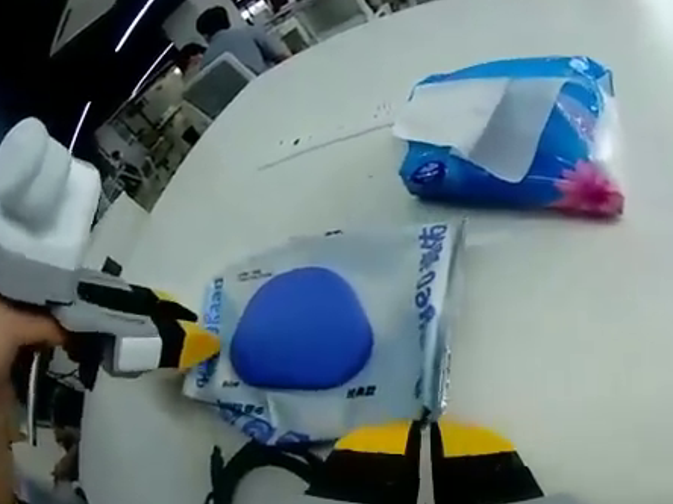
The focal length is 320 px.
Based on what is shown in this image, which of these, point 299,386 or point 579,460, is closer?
point 579,460

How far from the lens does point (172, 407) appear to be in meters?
0.266

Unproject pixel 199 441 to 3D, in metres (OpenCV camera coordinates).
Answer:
(-0.128, 0.153, 0.223)

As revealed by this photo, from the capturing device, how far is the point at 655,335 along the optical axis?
0.308 ft

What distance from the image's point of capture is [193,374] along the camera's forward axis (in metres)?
0.235

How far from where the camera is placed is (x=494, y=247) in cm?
17.4

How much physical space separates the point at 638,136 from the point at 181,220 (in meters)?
0.611

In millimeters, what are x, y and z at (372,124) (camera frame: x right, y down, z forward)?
(33, -140, 332)

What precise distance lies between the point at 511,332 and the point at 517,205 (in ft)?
0.269

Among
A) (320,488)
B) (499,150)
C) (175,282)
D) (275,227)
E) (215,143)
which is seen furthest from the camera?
(215,143)

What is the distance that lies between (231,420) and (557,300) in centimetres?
21.8

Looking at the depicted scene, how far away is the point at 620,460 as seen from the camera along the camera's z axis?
76 millimetres

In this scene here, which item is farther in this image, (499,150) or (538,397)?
(499,150)

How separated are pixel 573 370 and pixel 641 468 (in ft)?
0.213

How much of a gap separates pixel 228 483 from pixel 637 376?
268 millimetres

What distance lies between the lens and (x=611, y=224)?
13.7 centimetres

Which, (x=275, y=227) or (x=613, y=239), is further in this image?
(x=275, y=227)

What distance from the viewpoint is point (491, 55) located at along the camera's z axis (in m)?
0.313

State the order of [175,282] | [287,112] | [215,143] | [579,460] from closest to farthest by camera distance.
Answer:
[579,460] → [175,282] → [287,112] → [215,143]

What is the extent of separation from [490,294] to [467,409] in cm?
6.5

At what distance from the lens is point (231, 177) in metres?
0.473

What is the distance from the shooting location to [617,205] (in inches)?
5.08

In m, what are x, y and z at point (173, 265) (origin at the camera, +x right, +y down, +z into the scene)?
(-0.240, 0.014, 0.426)
